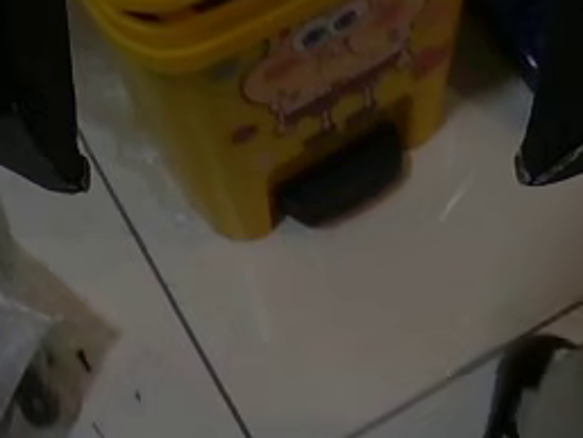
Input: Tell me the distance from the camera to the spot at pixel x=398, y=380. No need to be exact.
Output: 63 cm
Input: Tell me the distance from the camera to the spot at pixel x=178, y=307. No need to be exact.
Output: 65 cm
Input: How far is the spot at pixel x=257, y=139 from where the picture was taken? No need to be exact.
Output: 54 cm
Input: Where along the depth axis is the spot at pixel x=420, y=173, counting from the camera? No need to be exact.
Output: 68 cm
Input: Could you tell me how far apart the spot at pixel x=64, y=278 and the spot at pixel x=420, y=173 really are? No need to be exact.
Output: 28 cm
